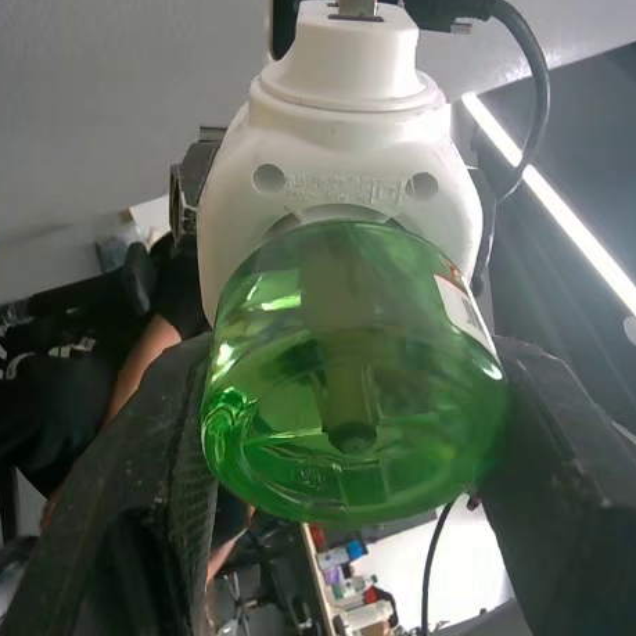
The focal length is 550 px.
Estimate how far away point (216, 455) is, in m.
0.071
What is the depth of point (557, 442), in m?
0.063
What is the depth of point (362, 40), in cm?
8.7
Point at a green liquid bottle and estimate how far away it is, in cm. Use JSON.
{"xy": [355, 396], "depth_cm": 6.8}
